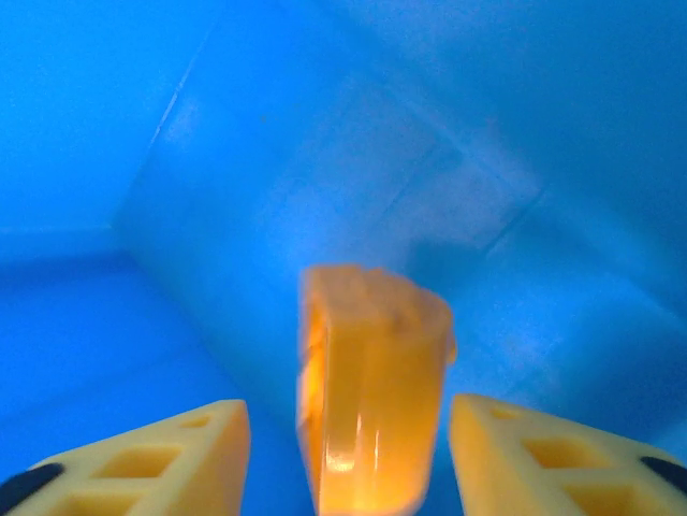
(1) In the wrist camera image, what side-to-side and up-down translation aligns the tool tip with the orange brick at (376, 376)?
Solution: 6 millimetres to the right and 11 millimetres up
